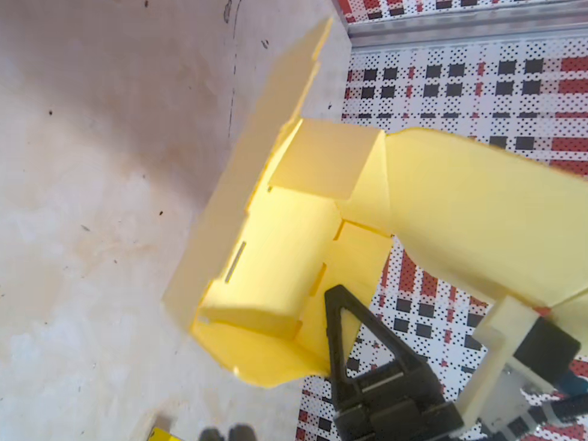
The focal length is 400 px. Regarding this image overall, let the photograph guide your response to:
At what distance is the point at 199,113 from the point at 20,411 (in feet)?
0.76

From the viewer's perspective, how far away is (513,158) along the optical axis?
160 millimetres

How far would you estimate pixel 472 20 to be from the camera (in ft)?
2.26

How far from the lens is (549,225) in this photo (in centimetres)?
18.6

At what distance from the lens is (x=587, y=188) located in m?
0.16

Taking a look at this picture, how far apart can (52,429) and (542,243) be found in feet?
0.90

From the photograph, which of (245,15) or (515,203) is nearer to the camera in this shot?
(515,203)

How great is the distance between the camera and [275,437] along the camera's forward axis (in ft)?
1.91

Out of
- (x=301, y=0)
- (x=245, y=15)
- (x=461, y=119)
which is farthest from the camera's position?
(x=461, y=119)

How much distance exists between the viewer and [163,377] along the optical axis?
1.048 ft

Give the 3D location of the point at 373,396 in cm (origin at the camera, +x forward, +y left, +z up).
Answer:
(26.7, -4.7, -10.3)

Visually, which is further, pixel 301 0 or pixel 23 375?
pixel 301 0

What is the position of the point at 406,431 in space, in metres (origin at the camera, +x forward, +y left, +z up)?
(0.240, -0.060, -0.110)

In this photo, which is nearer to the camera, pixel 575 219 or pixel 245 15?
pixel 575 219

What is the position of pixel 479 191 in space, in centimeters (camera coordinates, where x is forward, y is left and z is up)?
(18.5, -7.5, 1.1)

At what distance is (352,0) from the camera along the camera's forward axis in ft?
2.21

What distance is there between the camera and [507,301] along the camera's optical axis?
0.930 feet

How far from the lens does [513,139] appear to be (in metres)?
0.68

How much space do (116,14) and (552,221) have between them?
24.7 cm

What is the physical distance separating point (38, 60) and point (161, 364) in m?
0.23

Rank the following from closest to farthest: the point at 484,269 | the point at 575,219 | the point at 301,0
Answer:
1. the point at 575,219
2. the point at 484,269
3. the point at 301,0

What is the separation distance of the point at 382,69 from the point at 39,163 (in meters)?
0.66

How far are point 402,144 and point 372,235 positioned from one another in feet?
0.46
